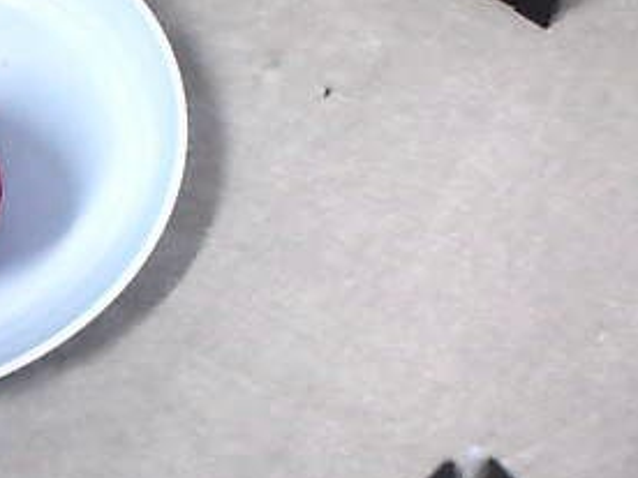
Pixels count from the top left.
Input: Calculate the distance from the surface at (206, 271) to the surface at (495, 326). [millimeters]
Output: 107
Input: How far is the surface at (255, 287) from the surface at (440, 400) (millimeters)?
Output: 79
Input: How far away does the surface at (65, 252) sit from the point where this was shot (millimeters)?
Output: 388
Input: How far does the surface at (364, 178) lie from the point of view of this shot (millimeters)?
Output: 404
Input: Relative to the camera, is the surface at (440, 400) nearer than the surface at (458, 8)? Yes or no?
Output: yes
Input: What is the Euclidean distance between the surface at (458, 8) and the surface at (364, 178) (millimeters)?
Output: 92
